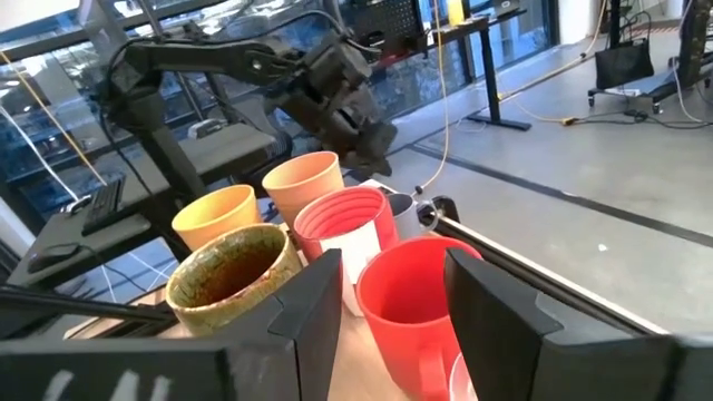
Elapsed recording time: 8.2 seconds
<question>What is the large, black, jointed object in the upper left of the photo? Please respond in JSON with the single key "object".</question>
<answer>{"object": "robot arm"}</answer>
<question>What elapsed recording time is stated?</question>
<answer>The stated elapsed recording time is 8.2 seconds.</answer>
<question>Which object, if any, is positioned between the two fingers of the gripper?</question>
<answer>A red mug is positioned between the gripper's fingers.</answer>
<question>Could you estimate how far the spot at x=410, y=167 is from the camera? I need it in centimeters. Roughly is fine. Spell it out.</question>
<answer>Three hundred four centimetres.</answer>
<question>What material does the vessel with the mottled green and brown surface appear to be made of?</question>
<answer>It appears to be made of glazed ceramic.</answer>
